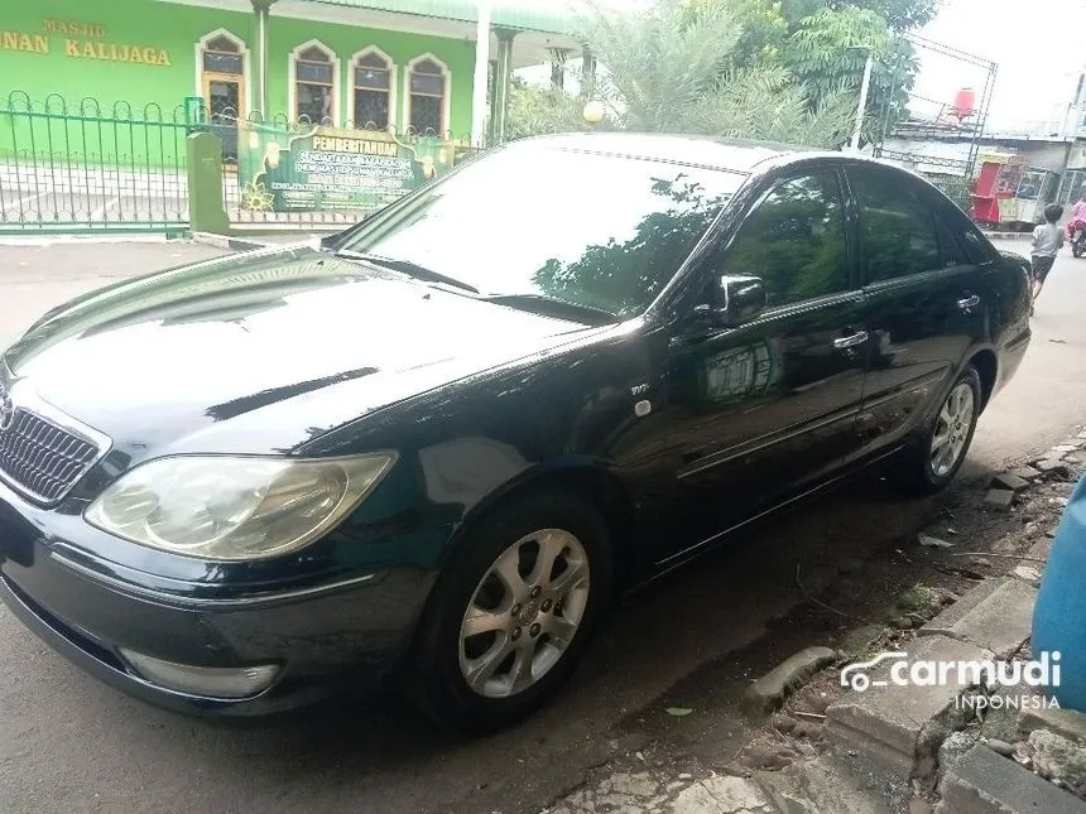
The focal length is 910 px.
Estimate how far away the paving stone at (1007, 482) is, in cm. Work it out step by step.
Endpoints: (992, 479), (1029, 486)
True span ≈ 20.9 cm
Span in the image = sqrt((1029 - 992)^2 + (486 - 479)^2) = 38 px
Depth = focal length * true span / span in the image = 910 * 20.9 / 38 = 500.5 cm
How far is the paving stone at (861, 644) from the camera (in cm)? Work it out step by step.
Endpoints: (836, 650), (887, 628)
True span ≈ 20.3 cm
Span in the image = sqrt((887 - 836)^2 + (650 - 628)^2) = 56 px
Depth = focal length * true span / span in the image = 910 * 20.3 / 56 = 329.9 cm
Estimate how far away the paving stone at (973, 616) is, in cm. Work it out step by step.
Endpoints: (918, 631), (1030, 631)
True span ≈ 36.4 cm
Span in the image = 1030 - 918 = 112 px
Depth = focal length * true span / span in the image = 910 * 36.4 / 112 = 295.8 cm
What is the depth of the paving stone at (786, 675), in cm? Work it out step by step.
Endpoints: (748, 707), (832, 649)
True span ≈ 33.5 cm
Span in the image = sqrt((832 - 748)^2 + (707 - 649)^2) = 102 px
Depth = focal length * true span / span in the image = 910 * 33.5 / 102 = 298.9 cm
